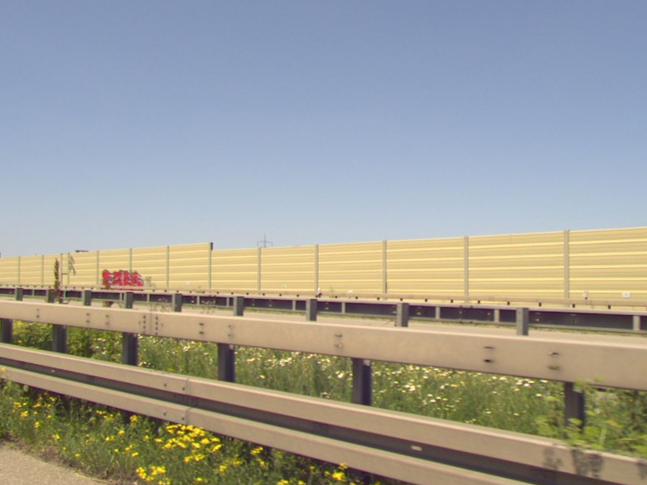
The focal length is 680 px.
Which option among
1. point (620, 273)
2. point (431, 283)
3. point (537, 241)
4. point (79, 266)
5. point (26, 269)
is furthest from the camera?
point (26, 269)

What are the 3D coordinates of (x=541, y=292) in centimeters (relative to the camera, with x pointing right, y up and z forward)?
(949, -211, 2895)

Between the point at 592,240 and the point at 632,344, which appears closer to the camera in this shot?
the point at 632,344

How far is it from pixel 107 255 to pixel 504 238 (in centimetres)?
3535

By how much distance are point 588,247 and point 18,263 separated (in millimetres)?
55886

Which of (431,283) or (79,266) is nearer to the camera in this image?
(431,283)

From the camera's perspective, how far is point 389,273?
34.9m

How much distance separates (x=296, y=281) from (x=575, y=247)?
55.7 ft

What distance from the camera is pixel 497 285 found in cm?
3046

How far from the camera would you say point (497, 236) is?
3052cm

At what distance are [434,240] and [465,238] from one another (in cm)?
174

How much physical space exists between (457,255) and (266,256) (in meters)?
13.7

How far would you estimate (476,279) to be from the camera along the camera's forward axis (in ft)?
103

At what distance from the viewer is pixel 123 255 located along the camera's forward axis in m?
53.2

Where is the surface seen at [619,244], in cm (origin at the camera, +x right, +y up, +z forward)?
(1195, -10, 2674)

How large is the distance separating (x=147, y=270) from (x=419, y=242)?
2474cm

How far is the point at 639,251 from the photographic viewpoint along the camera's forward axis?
1032 inches

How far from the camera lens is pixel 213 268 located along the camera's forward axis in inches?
1777

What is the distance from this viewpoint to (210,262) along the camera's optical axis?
45499 millimetres

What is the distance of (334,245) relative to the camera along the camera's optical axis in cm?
3770

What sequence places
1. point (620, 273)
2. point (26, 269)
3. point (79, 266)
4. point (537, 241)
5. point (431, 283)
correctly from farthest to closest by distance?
1. point (26, 269)
2. point (79, 266)
3. point (431, 283)
4. point (537, 241)
5. point (620, 273)

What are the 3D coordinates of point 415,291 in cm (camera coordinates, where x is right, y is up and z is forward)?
(465, -240, 3376)

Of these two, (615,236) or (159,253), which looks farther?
(159,253)
